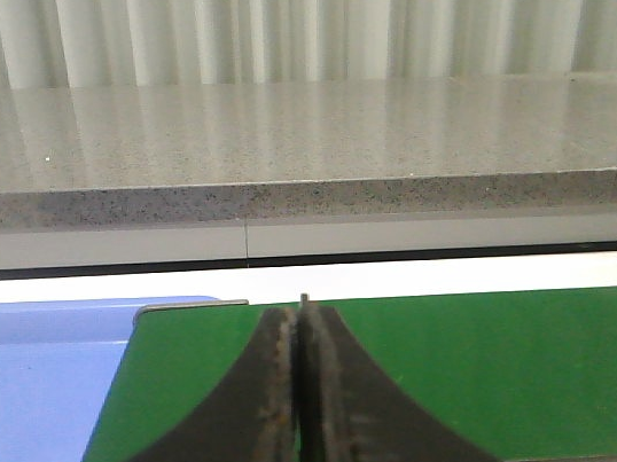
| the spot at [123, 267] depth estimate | 594 mm. |
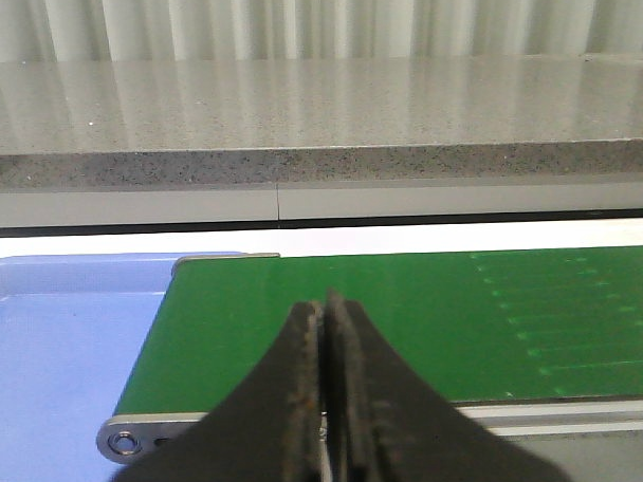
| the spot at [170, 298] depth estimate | 344 mm. |
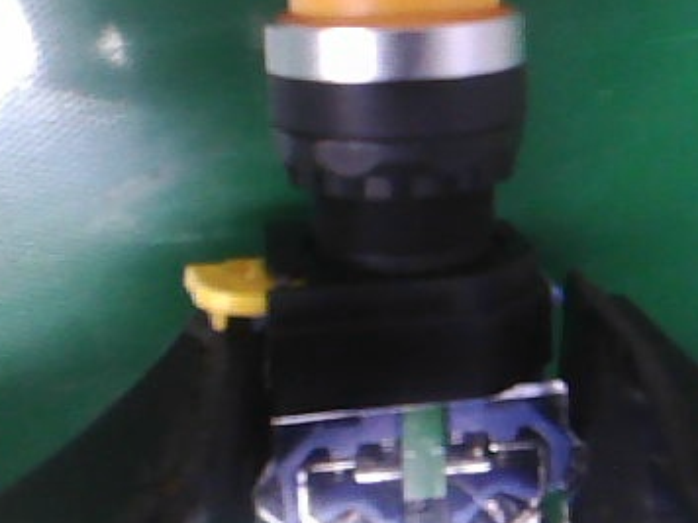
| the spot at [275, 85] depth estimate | 103 mm. |
